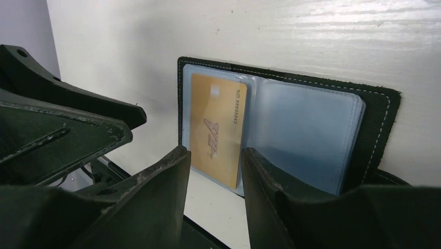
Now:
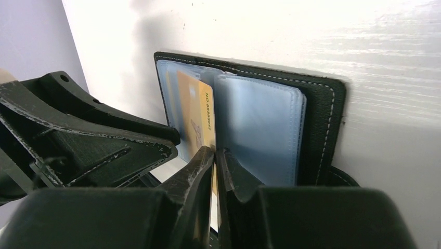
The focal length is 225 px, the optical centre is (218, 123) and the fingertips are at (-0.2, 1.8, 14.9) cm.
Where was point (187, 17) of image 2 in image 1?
[223, 23]
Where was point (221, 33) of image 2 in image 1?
[264, 43]
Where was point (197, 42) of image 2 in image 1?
[232, 49]
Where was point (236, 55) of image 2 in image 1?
[278, 64]
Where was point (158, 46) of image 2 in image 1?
[182, 50]
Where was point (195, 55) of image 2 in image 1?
[230, 62]
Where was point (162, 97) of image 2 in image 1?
[179, 99]
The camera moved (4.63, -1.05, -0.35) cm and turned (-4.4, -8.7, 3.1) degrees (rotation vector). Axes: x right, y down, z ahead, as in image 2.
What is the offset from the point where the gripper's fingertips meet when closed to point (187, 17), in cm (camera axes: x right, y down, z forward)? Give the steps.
Match in image 1: (223, 23)
Lens distortion: small
With the camera's turn undone = (223, 23) rotated by (4.4, 8.7, -3.1) degrees = (252, -1)
Parallax in x = 252 − 187 = 65 px
Pixels from centre = 252 − 218 = 34 px
Depth = (focal length × move right − pixels from centre × move ahead) ÷ parallax = (225 × 4.63 − 34 × (-0.35)) ÷ 65 = (1041.75 − (-11.9)) ÷ 65 = 1053.65 ÷ 65 = 16.2 cm
Right of the camera = (x − centre x) × depth ÷ focal length = (187 − 218) × 16.2 ÷ 225 = -2.2 cm
Down from the camera = (y − centre y) × depth ÷ focal length = (17 − 123) × 16.2 ÷ 225 = -7.6 cm
From the fingertips = (right, down, depth) − fingertips = (-2.2, -7.6, 16.2) − (-0.2, 1.8, 14.9) = (-2.0, -9.4, 1.3) cm
Would the fingertips close on that exact spot? no
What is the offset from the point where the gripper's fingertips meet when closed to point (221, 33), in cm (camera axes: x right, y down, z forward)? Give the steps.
Match in image 1: (264, 43)
Lens distortion: small
With the camera's turn undone = (264, 43) rotated by (4.4, 8.7, -3.1) degrees = (298, 15)
Parallax in x = 298 − 221 = 77 px
Pixels from centre = 298 − 218 = 80 px
Depth = (focal length × move right − pixels from centre × move ahead) ÷ parallax = (225 × 4.63 − 80 × (-0.35)) ÷ 77 = (1041.75 − (-28)) ÷ 77 = 1069.75 ÷ 77 = 13.9 cm
Right of the camera = (x − centre x) × depth ÷ focal length = (221 − 218) × 13.9 ÷ 225 = 0.2 cm
Down from the camera = (y − centre y) × depth ÷ focal length = (33 − 123) × 13.9 ÷ 225 = -5.6 cm
From the fingertips = (right, down, depth) − fingertips = (0.2, -5.6, 13.9) − (-0.2, 1.8, 14.9) = (0.4, -7.4, -1.0) cm
Would the fingertips close on that exact spot? no
